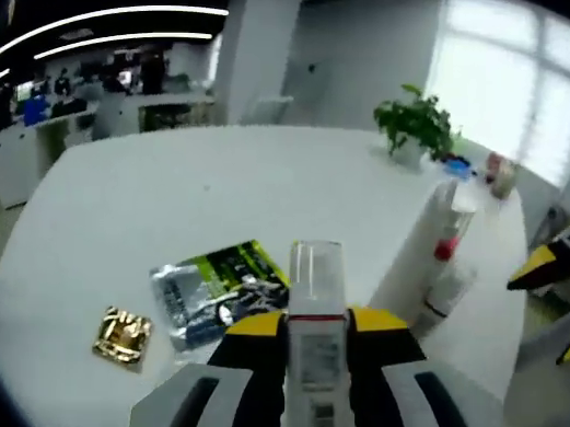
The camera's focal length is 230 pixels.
So how far away from us is the spot at pixel <179, 39> in this picture?
1) 342.8cm
2) 629.6cm

1)

Is it the case that the spot at pixel <183, 108> lies farther from the camera than the spot at pixel <302, 192>?
1) No
2) Yes

2)

What's the as-the-crow-flies distance from the spot at pixel <403, 180> to the spot at pixel <183, 108>?
1) 315.9cm
2) 160.6cm
3) 81.7cm

1)

Distance, the spot at pixel <468, 187> to the spot at pixel <179, 39>?
1) 528.7cm
2) 1125.4cm

1)

The spot at pixel <365, 148> from the spot at pixel <446, 24>, distance?
1) 210.0cm
2) 390.8cm

1)

Could you estimate how far the spot at pixel <446, 24> is from the camera?
1) 32.4cm
2) 84.0cm
3) 135.2cm
4) 52.2cm

3)

